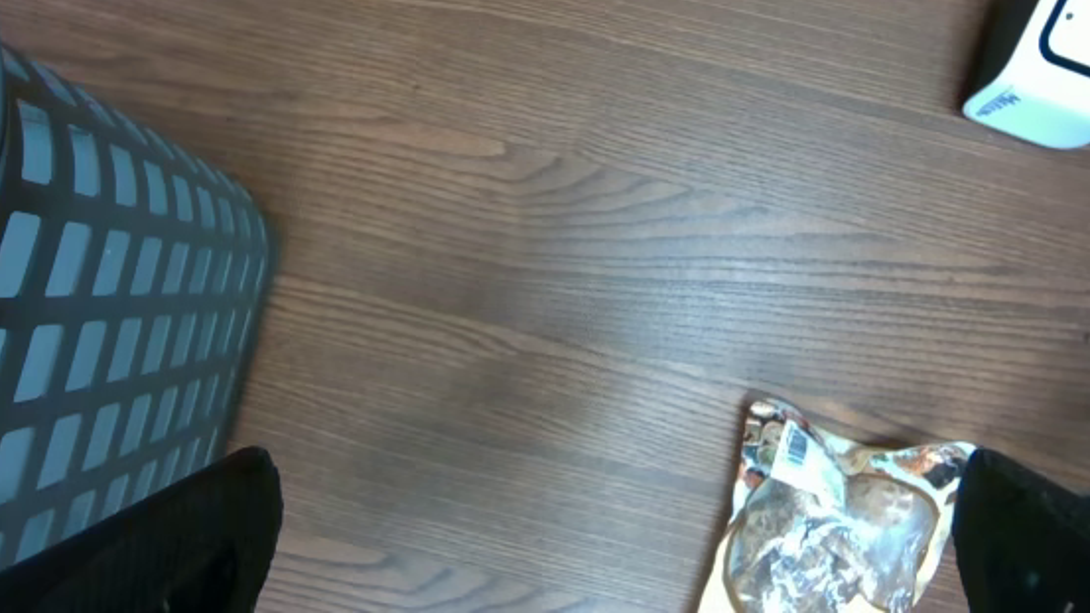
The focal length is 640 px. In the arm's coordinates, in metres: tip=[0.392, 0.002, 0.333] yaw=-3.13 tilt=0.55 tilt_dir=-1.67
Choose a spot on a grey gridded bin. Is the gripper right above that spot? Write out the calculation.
Grey gridded bin: pixel (125, 257)
Going straight down, the gripper lands at: (571, 354)
Error right in the image ≈ -0.176 m
Error up in the image ≈ 0.045 m
Image right, in the arm's axes = (cos(yaw), sin(yaw)) = (cos(-3.13), sin(-3.13)) = (-1.000, -0.012)
Image up, in the arm's axes = (-sin(yaw), cos(yaw)) = (0.012, -1.000)
Move = error right × image right + error up × image up = -0.176 × (-1.000, -0.012) + 0.045 × (0.012, -1.000) = (0.177, -0.043) m
Target = tip + move = (0.392, 0.002) + (0.177, -0.043) = (0.569, -0.041) m
Distance to move = √(0.177² + (-0.043)²) = 0.182 m
Lined up (within 0.02 m)? 0.182 ≥ 0.02, so no
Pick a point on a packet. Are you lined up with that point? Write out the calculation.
Packet: pixel (844, 505)
Going straight down, the gripper lands at: (571, 354)
Error right in the image ≈ 0.188 m
Error up in the image ≈ -0.101 m
Image right, in the arm's axes = (cos(yaw), sin(yaw)) = (cos(-3.13), sin(-3.13)) = (-1.000, -0.012)
Image up, in the arm's axes = (-sin(yaw), cos(yaw)) = (0.012, -1.000)
Move = error right × image right + error up × image up = 0.188 × (-1.000, -0.012) + (-0.101) × (0.012, -1.000) = (-0.189, 0.099) m
Target = tip + move = (0.392, 0.002) + (-0.189, 0.099) = (0.203, 0.101) m
Distance to move = √((-0.189)² + 0.099²) = 0.213 m
Lined up (within 0.02 m)? 0.213 ≥ 0.02, so no
